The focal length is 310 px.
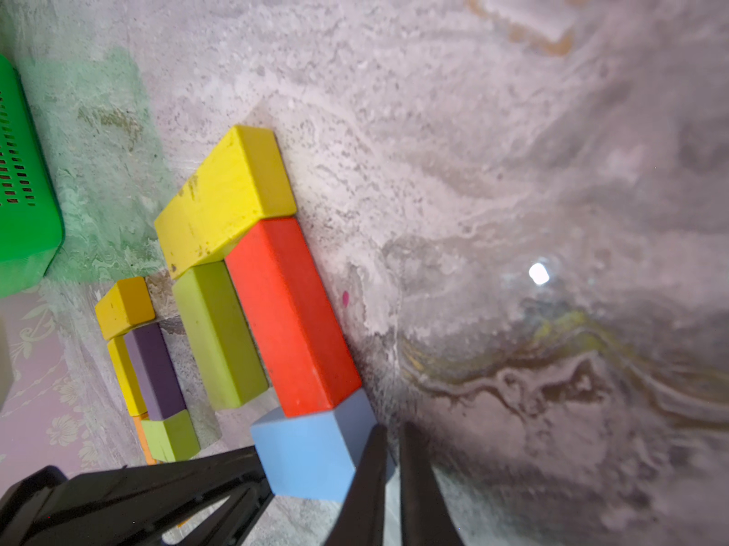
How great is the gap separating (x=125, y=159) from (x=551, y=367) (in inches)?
9.97

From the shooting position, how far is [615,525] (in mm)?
63

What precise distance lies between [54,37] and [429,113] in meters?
0.332

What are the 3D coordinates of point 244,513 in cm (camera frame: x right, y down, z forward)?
(-5.1, 9.6, 13.8)

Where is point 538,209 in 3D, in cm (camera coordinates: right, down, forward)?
(3.6, -1.2, 6.1)

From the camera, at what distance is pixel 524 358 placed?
69mm

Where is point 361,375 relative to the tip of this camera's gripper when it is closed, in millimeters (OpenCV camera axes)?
(-10, -17, 11)

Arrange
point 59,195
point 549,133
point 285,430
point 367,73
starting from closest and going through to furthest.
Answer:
point 549,133, point 367,73, point 285,430, point 59,195

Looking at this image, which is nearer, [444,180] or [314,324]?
[444,180]

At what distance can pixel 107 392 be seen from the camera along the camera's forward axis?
15.95 inches

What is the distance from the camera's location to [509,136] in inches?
2.42

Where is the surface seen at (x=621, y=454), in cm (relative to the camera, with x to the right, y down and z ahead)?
(5.3, 3.5, 6.0)

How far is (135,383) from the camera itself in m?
0.261

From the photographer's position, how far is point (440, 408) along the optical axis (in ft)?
0.286

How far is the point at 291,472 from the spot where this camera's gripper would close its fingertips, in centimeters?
4.6

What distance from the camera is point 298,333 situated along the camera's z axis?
0.322 ft

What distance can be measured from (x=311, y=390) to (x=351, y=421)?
0.015 m

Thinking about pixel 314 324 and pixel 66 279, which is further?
pixel 66 279

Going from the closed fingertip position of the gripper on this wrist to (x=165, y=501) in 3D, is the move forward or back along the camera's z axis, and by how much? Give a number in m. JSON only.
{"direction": "forward", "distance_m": 0.026}

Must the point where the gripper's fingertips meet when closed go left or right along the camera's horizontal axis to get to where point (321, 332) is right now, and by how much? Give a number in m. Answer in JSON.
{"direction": "left", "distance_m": 0.022}

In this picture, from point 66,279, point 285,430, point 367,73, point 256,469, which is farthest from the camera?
point 66,279

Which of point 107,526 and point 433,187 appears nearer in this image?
point 433,187

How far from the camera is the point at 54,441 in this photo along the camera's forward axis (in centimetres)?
60.4

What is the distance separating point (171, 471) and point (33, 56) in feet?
1.251

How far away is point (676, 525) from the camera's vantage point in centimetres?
5.6

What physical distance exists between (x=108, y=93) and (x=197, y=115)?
113mm

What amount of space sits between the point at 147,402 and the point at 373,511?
23.2 centimetres
